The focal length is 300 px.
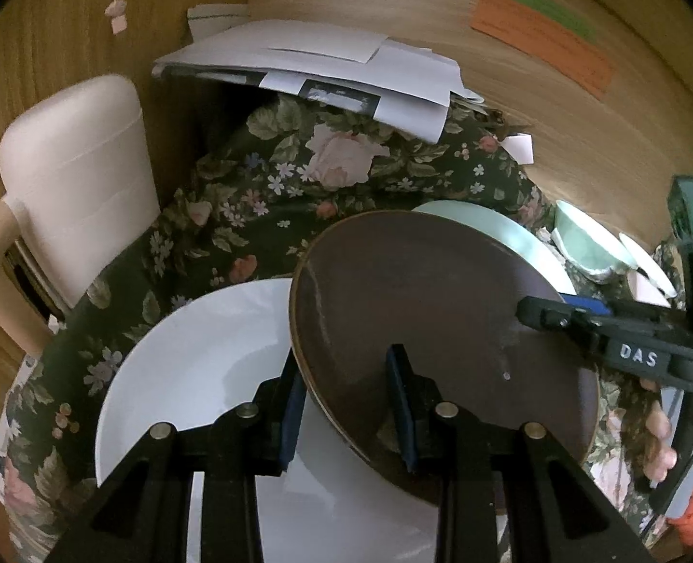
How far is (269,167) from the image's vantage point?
0.213 metres

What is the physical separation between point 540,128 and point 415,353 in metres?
0.346

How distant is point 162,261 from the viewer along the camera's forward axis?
0.471 feet

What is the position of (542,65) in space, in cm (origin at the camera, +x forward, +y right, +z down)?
(22.1, 23.3, -25.7)

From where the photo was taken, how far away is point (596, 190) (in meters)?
0.314

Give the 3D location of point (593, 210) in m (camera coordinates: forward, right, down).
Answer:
(0.338, 0.391, -0.112)

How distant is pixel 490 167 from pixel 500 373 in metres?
0.178

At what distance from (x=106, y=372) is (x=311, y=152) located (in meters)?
0.195

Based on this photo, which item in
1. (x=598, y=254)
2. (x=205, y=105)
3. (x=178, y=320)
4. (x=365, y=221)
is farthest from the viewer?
(x=598, y=254)

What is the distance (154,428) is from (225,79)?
0.606ft

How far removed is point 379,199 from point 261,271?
124 millimetres

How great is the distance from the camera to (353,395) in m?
0.111

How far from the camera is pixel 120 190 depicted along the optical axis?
0.317ft

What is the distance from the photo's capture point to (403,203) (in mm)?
258

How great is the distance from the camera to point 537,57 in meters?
0.216

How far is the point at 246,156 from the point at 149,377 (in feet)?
0.546

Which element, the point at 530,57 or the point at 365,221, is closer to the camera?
the point at 365,221

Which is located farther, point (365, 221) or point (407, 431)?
point (365, 221)

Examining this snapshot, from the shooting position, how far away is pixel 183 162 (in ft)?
0.702

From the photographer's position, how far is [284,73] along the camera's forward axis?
13.8 cm

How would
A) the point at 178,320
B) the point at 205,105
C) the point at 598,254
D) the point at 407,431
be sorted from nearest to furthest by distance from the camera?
the point at 407,431
the point at 178,320
the point at 205,105
the point at 598,254

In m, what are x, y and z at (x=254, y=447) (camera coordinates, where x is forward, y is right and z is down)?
(0.069, -0.025, 0.046)

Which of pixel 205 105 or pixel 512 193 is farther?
pixel 512 193
